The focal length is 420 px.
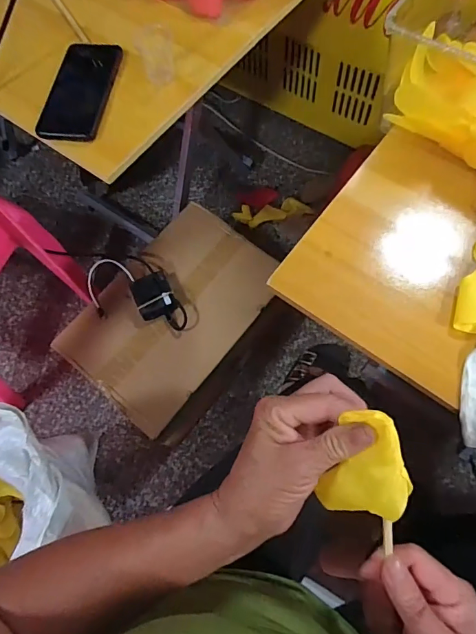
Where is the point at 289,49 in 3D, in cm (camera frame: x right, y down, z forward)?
(12.8, -67.1, 103.9)

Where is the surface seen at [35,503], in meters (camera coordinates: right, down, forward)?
(-0.223, 0.205, 0.464)

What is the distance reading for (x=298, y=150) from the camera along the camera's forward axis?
3.985 feet

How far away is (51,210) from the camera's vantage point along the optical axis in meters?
1.196

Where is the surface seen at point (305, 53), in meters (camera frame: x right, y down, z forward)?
(0.166, -0.654, 1.028)

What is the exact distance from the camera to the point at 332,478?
294mm

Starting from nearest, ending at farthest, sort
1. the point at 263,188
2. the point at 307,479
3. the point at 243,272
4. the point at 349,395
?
the point at 307,479 < the point at 349,395 < the point at 243,272 < the point at 263,188

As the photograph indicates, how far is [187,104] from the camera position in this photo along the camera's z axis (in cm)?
56.3

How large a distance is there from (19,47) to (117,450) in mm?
741

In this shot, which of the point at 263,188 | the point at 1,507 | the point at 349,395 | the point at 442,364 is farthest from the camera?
the point at 263,188

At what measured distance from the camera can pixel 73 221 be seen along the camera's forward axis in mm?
1172

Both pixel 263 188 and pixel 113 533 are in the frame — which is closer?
pixel 113 533

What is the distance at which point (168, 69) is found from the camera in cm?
55.0

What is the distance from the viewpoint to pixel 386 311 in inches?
18.47

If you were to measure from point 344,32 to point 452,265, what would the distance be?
0.717 metres

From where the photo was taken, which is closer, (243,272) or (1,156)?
(243,272)

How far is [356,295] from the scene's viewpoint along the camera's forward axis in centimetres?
47.7

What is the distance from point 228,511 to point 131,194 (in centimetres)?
104.2

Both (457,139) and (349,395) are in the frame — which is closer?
(349,395)

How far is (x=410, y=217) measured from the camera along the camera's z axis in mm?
512

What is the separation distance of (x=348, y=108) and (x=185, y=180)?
48.4 cm

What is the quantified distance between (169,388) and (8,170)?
34.90 inches

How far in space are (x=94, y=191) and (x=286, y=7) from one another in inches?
27.77
